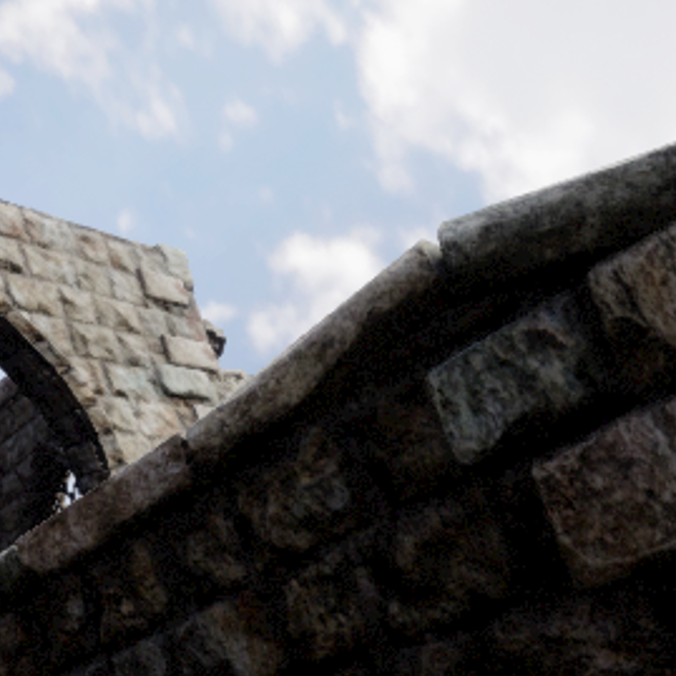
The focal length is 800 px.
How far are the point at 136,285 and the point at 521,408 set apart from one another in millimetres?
7759

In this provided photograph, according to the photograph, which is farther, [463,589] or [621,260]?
[463,589]

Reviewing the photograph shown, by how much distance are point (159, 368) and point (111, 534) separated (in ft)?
18.9

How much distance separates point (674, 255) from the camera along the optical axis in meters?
2.18

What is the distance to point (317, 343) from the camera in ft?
9.34

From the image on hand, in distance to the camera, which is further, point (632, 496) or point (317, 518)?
point (317, 518)

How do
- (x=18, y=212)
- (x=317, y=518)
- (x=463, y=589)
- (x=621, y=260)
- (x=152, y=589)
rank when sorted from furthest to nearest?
(x=18, y=212), (x=152, y=589), (x=317, y=518), (x=463, y=589), (x=621, y=260)

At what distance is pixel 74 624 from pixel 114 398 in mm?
4996

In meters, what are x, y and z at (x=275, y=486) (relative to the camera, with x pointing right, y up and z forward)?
(-0.23, -0.55, 2.91)

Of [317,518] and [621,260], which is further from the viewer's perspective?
[317,518]

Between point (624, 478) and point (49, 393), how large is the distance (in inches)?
265

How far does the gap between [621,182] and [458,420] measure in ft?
2.61

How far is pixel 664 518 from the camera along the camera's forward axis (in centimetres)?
206

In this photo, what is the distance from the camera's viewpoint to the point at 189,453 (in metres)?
3.16

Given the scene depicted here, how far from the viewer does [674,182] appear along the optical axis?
2233mm

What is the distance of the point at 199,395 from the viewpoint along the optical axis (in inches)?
366

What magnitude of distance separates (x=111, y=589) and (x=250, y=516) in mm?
864

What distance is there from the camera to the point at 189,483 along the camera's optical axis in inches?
123

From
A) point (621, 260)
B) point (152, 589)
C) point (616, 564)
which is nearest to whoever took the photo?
point (616, 564)

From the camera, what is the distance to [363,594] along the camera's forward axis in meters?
2.62

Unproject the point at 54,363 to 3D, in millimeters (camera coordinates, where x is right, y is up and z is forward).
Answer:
(-2707, -293, 7898)

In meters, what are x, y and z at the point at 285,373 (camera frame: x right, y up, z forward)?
(-0.19, -0.14, 2.91)

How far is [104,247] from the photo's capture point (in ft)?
31.1
